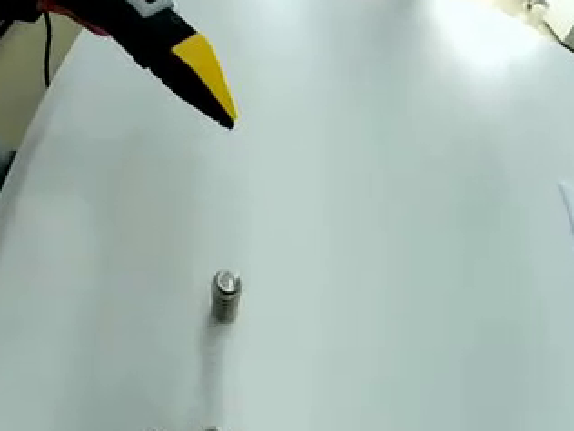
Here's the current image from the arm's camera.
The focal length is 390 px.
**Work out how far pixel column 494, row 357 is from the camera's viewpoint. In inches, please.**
10.2in, roughly.

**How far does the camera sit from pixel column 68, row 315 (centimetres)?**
The depth is 21.5cm.

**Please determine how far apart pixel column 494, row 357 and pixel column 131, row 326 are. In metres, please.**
Best guess: 0.272m.

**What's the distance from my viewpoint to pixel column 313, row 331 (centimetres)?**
24.3cm.

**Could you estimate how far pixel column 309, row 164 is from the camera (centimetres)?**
It's roughly 30.9cm from the lens.

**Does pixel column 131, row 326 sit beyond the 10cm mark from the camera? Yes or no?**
yes

